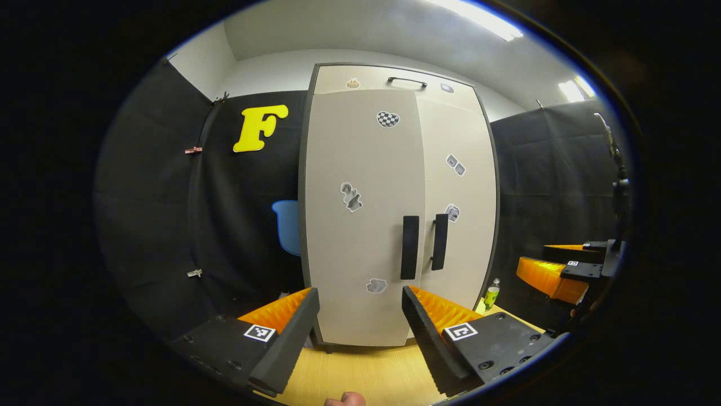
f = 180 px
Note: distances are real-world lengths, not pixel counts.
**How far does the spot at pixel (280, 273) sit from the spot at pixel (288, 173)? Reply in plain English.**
Close to 588 millimetres.

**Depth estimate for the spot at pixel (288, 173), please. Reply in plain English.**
Looks like 835 millimetres.

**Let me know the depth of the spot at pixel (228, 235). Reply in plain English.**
About 723 millimetres.

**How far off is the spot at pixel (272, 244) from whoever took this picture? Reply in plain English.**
814 millimetres or so.

